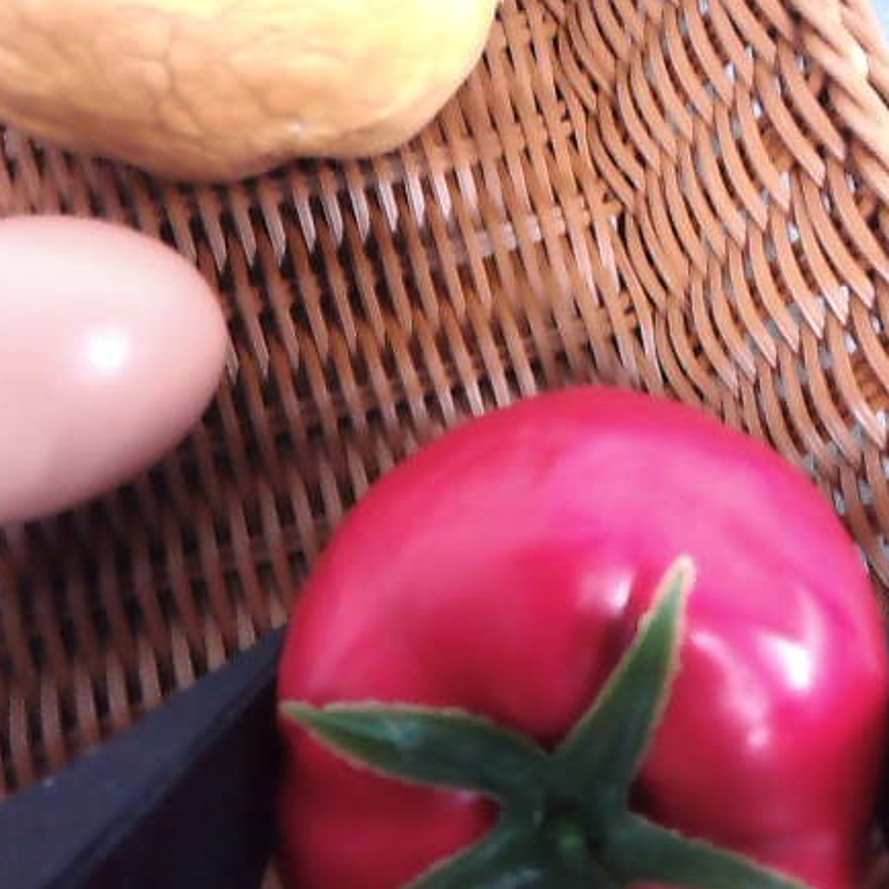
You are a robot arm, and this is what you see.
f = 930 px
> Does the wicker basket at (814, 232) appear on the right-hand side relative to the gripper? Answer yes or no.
yes
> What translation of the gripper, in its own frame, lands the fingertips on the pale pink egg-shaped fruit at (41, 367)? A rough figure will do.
8 cm to the left / 3 cm up / 2 cm forward
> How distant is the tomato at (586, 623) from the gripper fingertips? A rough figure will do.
approximately 4 cm
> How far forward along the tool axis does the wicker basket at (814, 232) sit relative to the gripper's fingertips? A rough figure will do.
approximately 4 cm
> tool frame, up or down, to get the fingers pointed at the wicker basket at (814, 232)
up
